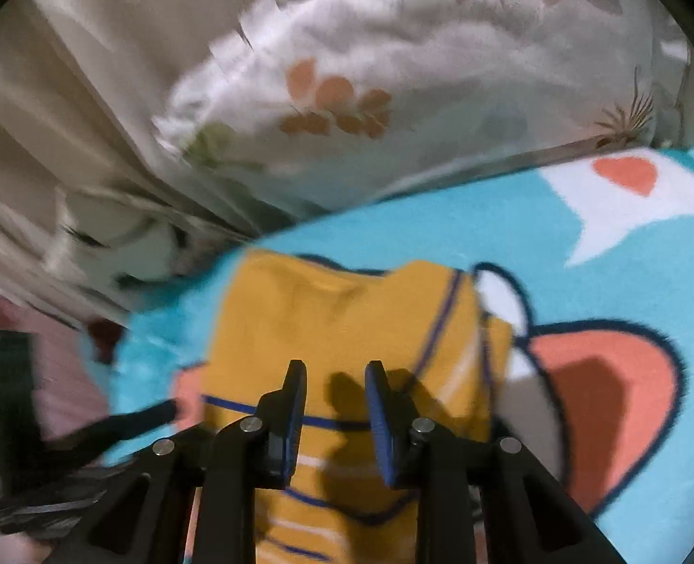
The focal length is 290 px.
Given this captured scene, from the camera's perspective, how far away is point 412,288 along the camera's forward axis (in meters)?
0.16

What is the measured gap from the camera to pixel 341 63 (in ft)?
0.47

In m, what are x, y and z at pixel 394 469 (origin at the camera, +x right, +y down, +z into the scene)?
(0.013, 0.051, 0.067)

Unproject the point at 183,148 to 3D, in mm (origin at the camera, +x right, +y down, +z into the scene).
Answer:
(-152, -128, 224)

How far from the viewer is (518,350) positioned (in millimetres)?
150

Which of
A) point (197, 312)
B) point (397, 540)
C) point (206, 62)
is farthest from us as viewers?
point (197, 312)

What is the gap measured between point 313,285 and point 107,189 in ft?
0.98

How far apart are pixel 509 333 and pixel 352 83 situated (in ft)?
0.58

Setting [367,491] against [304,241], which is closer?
[367,491]

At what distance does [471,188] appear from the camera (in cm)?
21.6

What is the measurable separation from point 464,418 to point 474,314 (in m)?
0.05

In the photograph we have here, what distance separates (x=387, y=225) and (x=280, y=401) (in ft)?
0.63

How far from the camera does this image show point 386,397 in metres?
0.10

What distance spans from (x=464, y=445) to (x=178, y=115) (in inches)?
11.79

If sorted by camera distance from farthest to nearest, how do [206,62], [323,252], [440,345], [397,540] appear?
1. [323,252]
2. [206,62]
3. [440,345]
4. [397,540]

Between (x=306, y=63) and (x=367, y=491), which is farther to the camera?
(x=306, y=63)

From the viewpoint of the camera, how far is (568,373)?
0.12m

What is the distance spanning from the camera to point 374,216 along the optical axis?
265 millimetres

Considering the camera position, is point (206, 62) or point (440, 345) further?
point (206, 62)

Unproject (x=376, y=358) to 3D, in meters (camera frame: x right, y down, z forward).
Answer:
(0.015, 0.039, 0.146)

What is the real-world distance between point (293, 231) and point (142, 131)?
222 mm

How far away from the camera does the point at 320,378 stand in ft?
0.49

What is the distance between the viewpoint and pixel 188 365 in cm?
34.8
